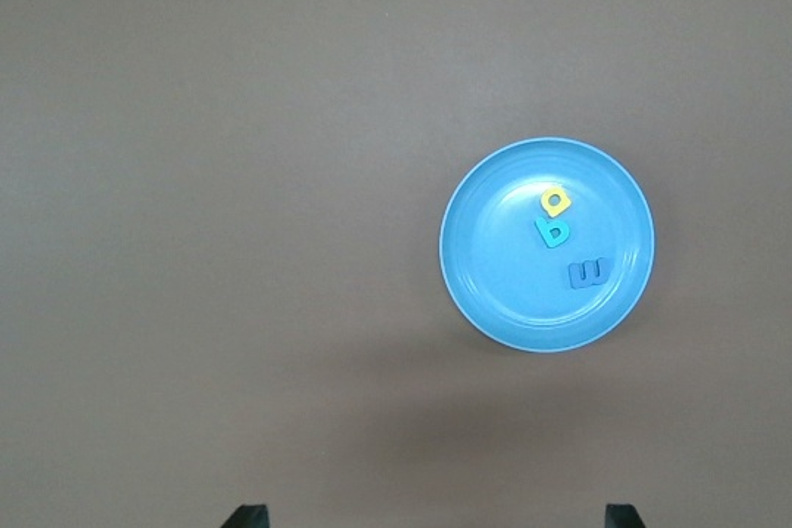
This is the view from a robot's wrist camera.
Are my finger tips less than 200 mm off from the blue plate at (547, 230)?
No.

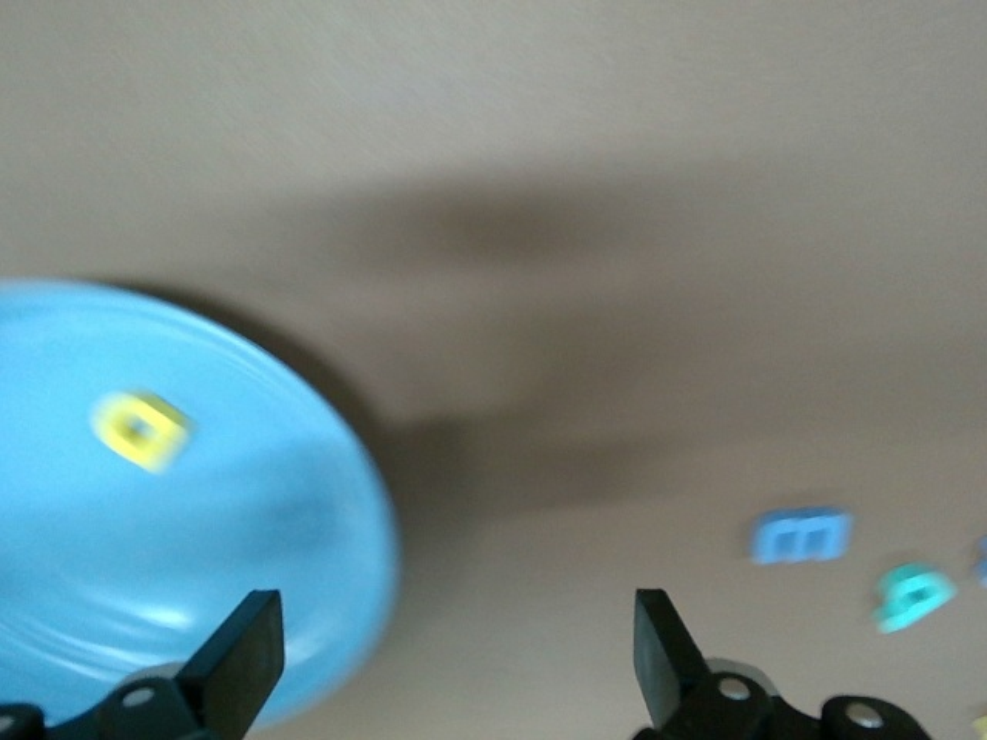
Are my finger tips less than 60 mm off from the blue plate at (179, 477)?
No.

